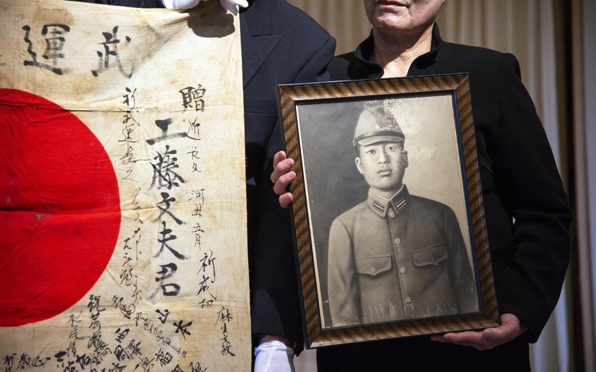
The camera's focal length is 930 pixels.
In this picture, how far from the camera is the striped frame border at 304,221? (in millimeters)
approximately 1505 mm

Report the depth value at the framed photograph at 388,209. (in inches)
approximately 60 in

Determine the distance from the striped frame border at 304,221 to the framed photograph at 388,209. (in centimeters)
approximately 14 cm

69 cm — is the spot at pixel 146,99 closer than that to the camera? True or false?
false

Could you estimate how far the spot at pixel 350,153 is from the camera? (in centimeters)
approximately 154 cm

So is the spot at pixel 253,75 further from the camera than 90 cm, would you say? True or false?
true

